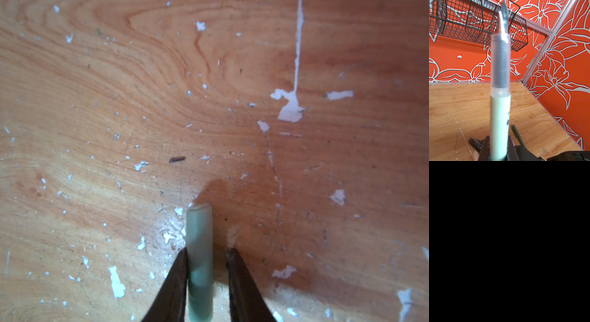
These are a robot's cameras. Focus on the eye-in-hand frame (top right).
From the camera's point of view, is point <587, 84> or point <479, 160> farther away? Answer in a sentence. It would be point <587, 84>.
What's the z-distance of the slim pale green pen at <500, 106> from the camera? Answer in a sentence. I'd say 2.4 inches.
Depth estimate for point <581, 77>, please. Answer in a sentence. It's 28.0 inches away.
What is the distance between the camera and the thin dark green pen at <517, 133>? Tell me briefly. Estimated at 19.9 inches.
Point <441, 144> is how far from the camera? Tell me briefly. 13.3 inches or so.
